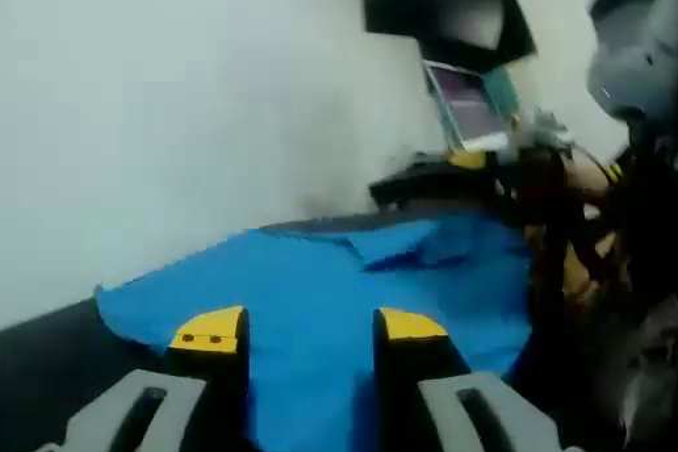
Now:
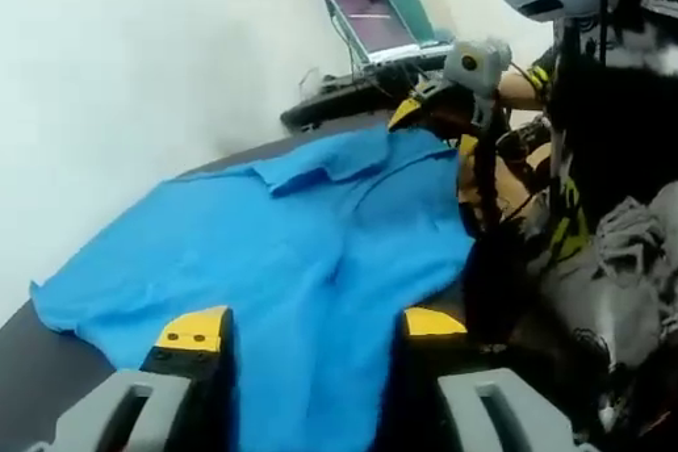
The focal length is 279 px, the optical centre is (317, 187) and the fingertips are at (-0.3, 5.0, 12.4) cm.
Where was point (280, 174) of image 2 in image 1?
[374, 250]
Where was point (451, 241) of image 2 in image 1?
[515, 332]
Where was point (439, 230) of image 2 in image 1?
[507, 322]
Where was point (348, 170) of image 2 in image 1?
[438, 256]
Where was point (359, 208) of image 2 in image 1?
[441, 293]
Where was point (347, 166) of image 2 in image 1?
[437, 252]
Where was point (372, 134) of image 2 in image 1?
[460, 223]
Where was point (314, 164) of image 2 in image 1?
[408, 247]
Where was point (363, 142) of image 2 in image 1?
[452, 230]
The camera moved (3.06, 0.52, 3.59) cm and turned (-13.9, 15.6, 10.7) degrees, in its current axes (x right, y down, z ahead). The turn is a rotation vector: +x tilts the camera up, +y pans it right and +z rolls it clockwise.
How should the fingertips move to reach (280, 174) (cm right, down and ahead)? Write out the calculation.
In image 1: (374, 250)
Lens distortion: too large to triangulate
Depth ≈ 34.3 cm
Right of the camera = (x - centre x) · depth / focal length = (280 - 317) · 34.3 / 279 = -4.5 cm
Down from the camera = (y - centre y) · depth / focal length = (174 - 187) · 34.3 / 279 = -1.6 cm
From the fingertips = (right, down, depth) - fingertips = (-4.5, -1.6, 34.3) - (-0.3, 5.0, 12.4) = (-4.2, -6.6, 21.9) cm
Would the fingertips close on that exact spot? no
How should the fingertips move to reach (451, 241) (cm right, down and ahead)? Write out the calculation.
In image 1: (515, 332)
Lens distortion: too large to triangulate
Depth ≈ 15.5 cm
Right of the camera ≈ 8.2 cm
Down from the camera ≈ 3.3 cm
From the fingertips = (right, down, depth) - fingertips = (8.2, 3.3, 15.5) - (-0.3, 5.0, 12.4) = (8.5, -1.7, 3.1) cm
Would the fingertips close on that exact spot? no
